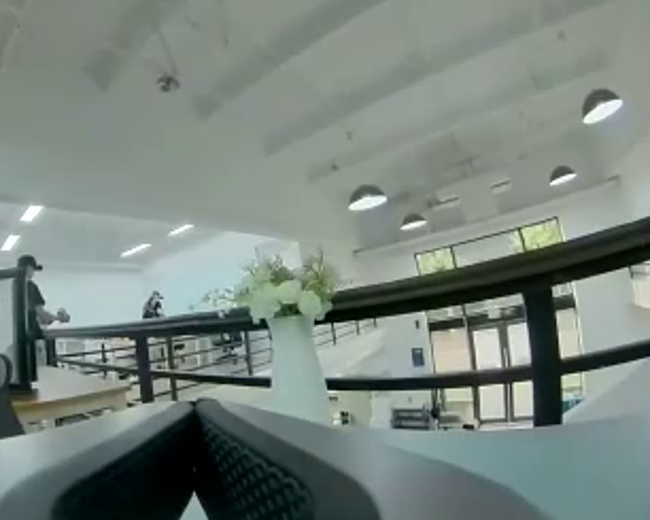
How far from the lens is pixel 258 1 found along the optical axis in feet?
8.154

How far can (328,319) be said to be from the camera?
2.793 feet

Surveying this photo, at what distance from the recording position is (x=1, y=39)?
4.493 feet

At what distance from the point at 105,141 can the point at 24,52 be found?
1202 millimetres

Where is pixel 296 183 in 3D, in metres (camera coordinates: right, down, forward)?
(-0.464, -1.342, 5.631)

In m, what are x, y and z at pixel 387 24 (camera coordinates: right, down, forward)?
(0.863, -2.544, 3.230)

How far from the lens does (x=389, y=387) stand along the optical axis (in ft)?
2.589

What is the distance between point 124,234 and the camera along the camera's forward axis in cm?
450.5

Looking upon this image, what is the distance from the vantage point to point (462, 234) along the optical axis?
6.293 metres

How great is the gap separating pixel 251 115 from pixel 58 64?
8.497ft

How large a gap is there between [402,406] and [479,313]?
8.004 ft

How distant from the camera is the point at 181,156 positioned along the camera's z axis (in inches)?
136.99

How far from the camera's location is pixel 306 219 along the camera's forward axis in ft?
19.249

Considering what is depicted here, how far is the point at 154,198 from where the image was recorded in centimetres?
309.9

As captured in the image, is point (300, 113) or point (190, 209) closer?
point (190, 209)

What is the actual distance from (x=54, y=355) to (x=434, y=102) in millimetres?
5493

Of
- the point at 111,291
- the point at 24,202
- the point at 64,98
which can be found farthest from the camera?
the point at 111,291

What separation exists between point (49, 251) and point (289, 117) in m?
4.236

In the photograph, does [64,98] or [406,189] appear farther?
[406,189]

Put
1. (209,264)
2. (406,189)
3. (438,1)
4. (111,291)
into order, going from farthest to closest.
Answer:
(406,189), (209,264), (111,291), (438,1)

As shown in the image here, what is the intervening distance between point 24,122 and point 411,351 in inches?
305.88

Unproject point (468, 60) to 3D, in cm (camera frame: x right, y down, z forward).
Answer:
(197.7, -243.5, 383.4)

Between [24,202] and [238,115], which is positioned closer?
[24,202]
